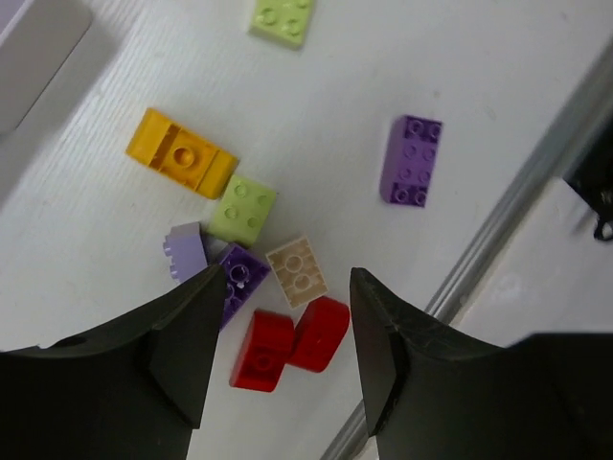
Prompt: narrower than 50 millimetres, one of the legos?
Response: Yes.

